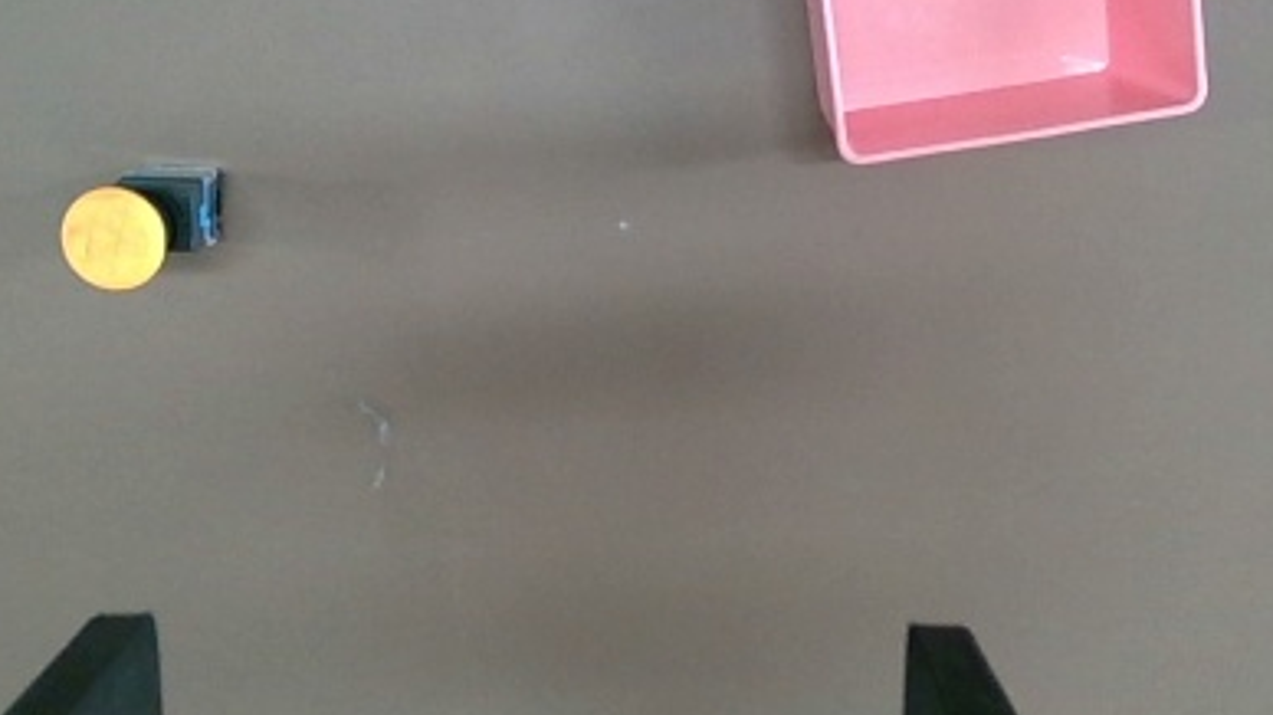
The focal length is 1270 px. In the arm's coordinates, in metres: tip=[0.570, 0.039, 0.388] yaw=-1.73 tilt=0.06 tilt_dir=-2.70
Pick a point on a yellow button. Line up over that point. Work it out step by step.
Yellow button: at (116, 231)
Spot straight below the gripper: (561, 180)
Gap right in the image ~ -0.164 m
Gap up in the image ~ -0.003 m
Image right, in the arm's axes = (cos(yaw), sin(yaw)) = (cos(-1.73), sin(-1.73)) = (-0.159, -0.987)
Image up, in the arm's axes = (-sin(yaw), cos(yaw)) = (0.987, -0.159)
Move = gap right * image right + gap up * image up = -0.164 * (-0.159, -0.987) + (-0.003) * (0.987, -0.159) = (0.023, 0.162) m
New position = tip + move = (0.570, 0.039) + (0.023, 0.162) = (0.593, 0.201) m
Length of the move = sqrt(0.023**2 + 0.162**2) = 0.164 m
Already lined up (within 0.02 m)? 0.164 >= 0.02, so no
